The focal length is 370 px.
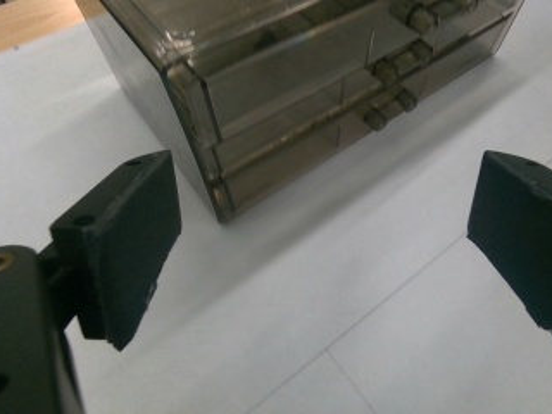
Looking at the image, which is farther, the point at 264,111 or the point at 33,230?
the point at 33,230

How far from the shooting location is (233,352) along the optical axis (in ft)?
0.55

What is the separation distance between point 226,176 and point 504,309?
146 mm

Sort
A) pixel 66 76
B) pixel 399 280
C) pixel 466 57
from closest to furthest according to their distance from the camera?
pixel 399 280 < pixel 466 57 < pixel 66 76

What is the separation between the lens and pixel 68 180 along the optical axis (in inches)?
8.61

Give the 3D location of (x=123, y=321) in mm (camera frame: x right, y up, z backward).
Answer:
(-31, -23, -78)

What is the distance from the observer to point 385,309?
17.4cm

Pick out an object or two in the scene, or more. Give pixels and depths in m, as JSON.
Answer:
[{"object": "drawer box", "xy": [299, 95], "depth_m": 0.147}]

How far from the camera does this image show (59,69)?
0.27m

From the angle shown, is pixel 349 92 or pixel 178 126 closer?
pixel 178 126

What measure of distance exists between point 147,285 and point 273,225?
4.60 inches

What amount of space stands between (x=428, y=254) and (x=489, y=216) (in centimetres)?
10.3

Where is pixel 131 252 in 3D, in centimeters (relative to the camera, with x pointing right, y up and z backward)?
(-3.0, -1.0, -8.0)

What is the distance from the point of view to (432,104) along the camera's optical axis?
0.781ft

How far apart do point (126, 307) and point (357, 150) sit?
0.17 meters

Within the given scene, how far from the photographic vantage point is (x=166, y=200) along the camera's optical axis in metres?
0.10

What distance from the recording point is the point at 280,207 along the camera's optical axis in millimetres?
204

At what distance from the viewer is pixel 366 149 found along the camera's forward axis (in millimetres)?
222
